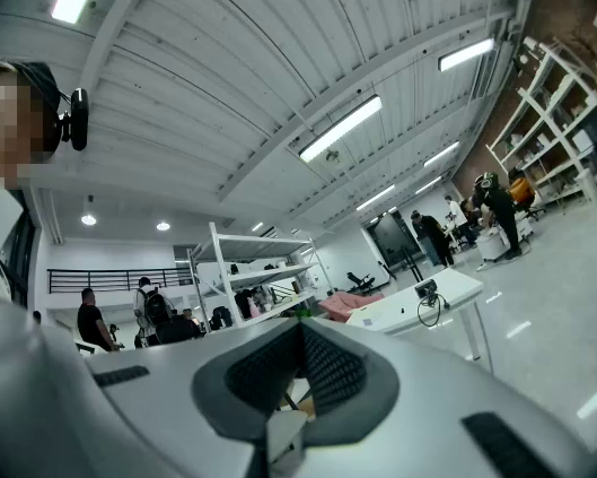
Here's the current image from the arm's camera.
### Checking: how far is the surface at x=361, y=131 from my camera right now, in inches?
The depth is 94.0 in.

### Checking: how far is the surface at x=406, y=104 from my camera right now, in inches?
The depth is 80.3 in.

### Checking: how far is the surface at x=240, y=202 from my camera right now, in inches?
The depth is 112.7 in.

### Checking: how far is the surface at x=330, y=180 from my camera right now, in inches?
The depth is 135.2 in.

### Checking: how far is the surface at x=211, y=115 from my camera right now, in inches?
The depth is 54.1 in.

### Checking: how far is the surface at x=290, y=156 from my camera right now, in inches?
The depth is 94.1 in.

